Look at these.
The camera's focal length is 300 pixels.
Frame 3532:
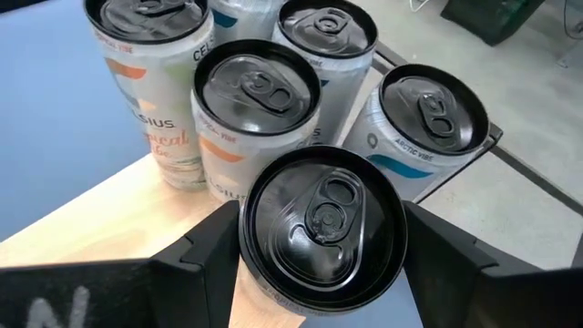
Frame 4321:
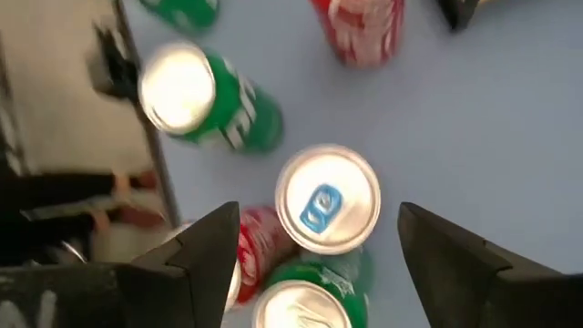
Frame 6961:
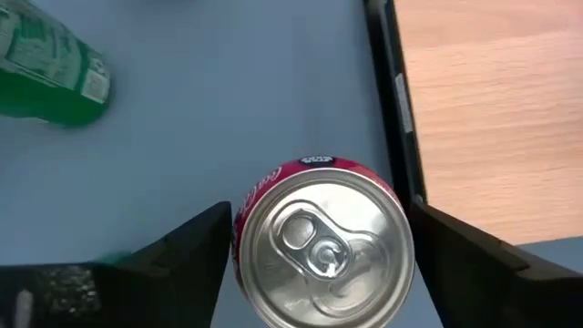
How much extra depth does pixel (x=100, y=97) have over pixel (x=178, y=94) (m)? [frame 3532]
0.187 metres behind.
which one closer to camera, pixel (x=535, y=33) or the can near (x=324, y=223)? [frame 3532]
Pretty sure it's the can near (x=324, y=223).
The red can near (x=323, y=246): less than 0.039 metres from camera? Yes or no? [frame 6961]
no
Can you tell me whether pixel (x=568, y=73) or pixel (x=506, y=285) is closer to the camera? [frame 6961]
Pixel (x=506, y=285) is closer to the camera.
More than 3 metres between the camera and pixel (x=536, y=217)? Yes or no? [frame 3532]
no
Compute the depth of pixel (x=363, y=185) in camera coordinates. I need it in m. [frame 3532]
About 0.098 metres from the camera.
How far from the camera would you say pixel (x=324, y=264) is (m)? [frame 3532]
It's 0.089 metres away.
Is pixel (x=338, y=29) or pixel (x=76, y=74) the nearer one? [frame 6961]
Pixel (x=76, y=74).
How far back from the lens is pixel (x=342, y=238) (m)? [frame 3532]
It's 0.091 metres away.
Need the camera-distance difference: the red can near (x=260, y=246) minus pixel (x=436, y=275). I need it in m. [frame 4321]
0.111 metres behind.
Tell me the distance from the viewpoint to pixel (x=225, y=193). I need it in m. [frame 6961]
0.190 metres or so.
